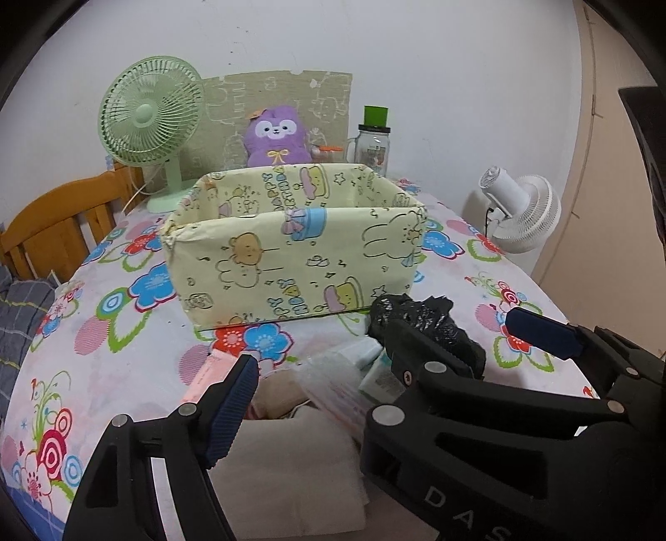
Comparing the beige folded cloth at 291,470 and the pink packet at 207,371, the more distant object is the pink packet.
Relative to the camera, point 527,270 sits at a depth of 1.046 m.
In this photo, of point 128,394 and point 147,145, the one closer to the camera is point 128,394.
